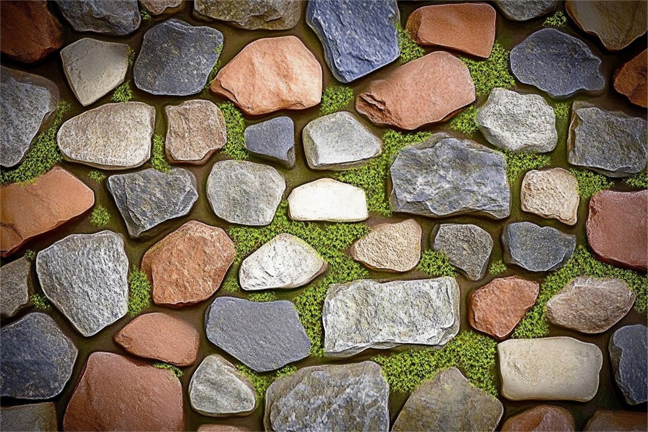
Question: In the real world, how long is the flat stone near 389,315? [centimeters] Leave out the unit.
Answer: 23.3

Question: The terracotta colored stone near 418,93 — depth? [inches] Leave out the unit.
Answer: 64.2

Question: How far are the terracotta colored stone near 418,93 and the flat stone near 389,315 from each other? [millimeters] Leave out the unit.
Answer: 390

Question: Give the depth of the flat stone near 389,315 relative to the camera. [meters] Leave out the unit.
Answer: 1.597

